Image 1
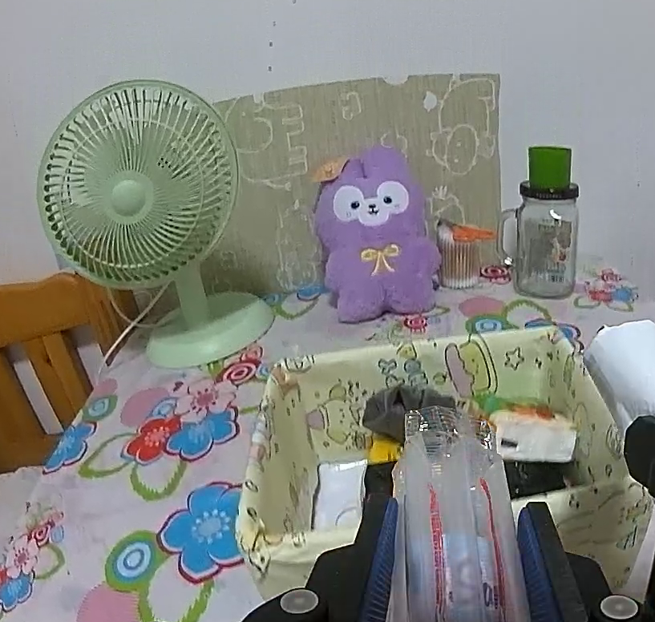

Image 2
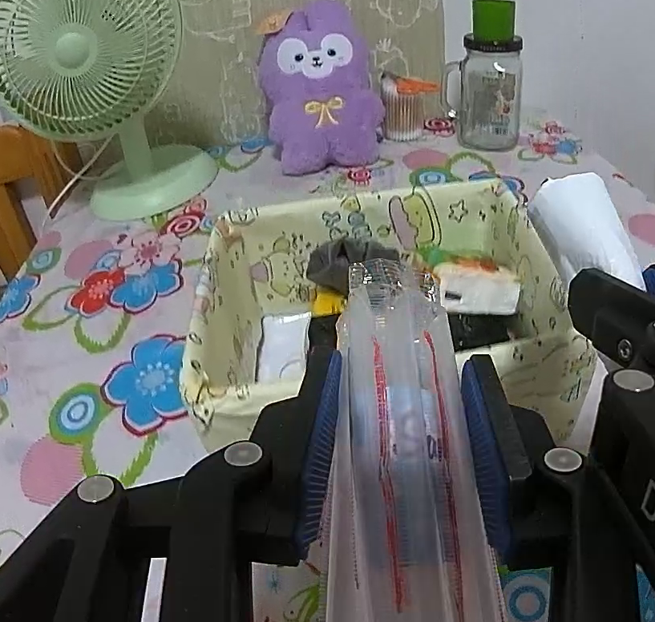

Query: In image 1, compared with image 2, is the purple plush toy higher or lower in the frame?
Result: Lower.
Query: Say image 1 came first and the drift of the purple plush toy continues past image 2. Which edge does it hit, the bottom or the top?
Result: The top.
